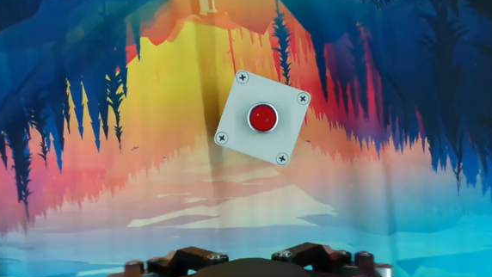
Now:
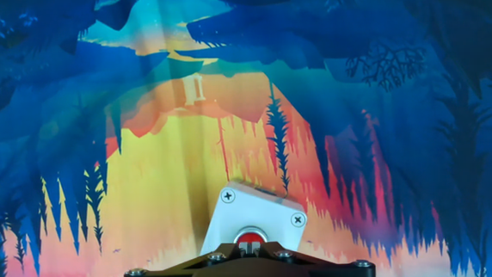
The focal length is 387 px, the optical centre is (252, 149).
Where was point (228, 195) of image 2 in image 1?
[242, 77]
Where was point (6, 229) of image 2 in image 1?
[32, 127]
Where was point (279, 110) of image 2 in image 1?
[284, 23]
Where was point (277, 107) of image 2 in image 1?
[281, 21]
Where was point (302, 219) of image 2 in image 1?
[306, 99]
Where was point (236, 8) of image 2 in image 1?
out of view
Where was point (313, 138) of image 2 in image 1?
[313, 47]
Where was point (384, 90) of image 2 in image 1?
[376, 7]
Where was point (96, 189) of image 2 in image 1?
[117, 92]
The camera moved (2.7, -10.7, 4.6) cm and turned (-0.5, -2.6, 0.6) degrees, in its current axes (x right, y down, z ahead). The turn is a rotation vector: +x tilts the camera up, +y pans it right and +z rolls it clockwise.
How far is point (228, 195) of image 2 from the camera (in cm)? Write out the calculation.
In image 1: (242, 77)
Lens distortion: small
Corrected for the turn = (242, 77) rotated by (0.5, 2.6, -0.6) degrees = (259, 74)
Shift in y = 74 - 195 = -121 px
Pixels from centre = 74 - 149 = -75 px
Depth = (focal length * move down - pixels from centre * move ahead) / shift = (387 * (-10.7) - (-75) * 4.6) / (-121) = (-4140.9 - (-345)) / (-121) = -3795.9 / (-121) = 31.4 cm
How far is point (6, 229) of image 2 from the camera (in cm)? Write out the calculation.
In image 1: (32, 127)
Lens distortion: small
Corrected for the turn = (32, 127) rotated by (0.5, 2.6, -0.6) degrees = (54, 126)
Shift in y = 126 - 229 = -103 px
Pixels from centre = 126 - 149 = -23 px
Depth = (focal length * move down - pixels from centre * move ahead) / shift = (387 * (-10.7) - (-23) * 4.6) / (-103) = (-4140.9 - (-105.8)) / (-103) = -4035.1 / (-103) = 39.2 cm
